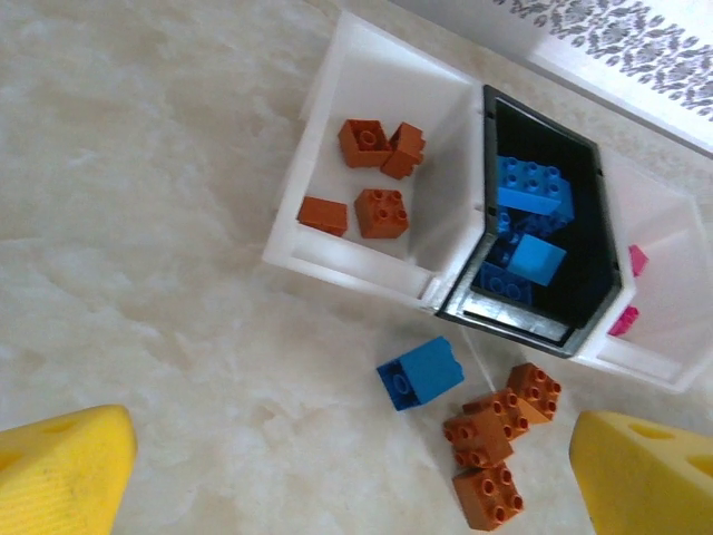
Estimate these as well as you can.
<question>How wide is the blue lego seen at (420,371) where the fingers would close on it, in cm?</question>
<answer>Close to 3.2 cm.</answer>
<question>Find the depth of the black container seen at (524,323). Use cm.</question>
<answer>It's roughly 31.2 cm from the lens.</answer>
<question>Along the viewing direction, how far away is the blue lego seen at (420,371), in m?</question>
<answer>0.269 m or so.</answer>
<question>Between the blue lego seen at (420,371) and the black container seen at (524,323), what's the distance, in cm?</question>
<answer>9.5 cm</answer>
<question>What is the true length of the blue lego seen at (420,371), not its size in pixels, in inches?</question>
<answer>Approximately 1.9 in.</answer>
